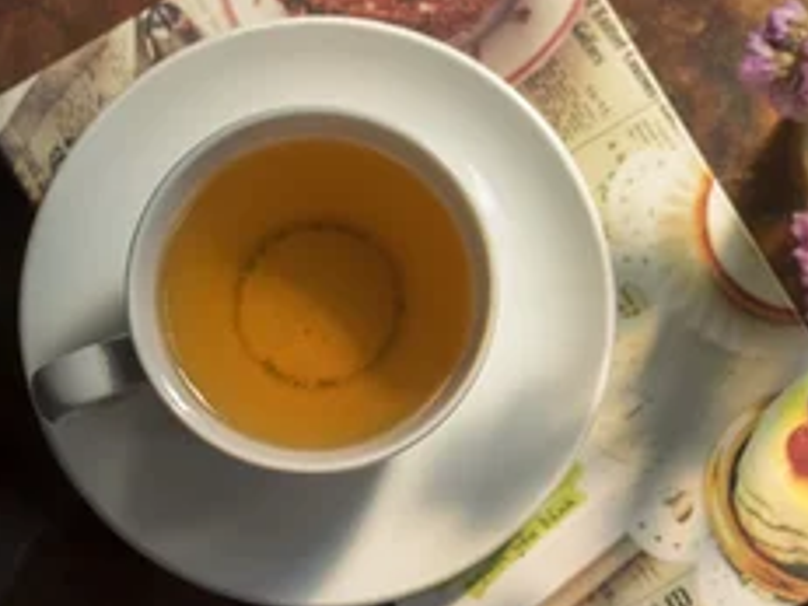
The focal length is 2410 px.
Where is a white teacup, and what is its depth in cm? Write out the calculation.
Pixel: (152, 331)
Edge pixels: (36, 397), (477, 211)
Apparent size = √((477 − 36)² + (397 − 211)²) = 479 px
Real size ≈ 11.3 cm
Distance = focal length × real size ÷ apparent size = 2410 × 11.3 ÷ 479 = 56.9 cm
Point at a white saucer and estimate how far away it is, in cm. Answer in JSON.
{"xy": [428, 474], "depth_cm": 60.1}
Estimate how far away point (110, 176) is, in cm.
59.5
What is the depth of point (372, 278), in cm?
60.8
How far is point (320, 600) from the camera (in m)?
0.595
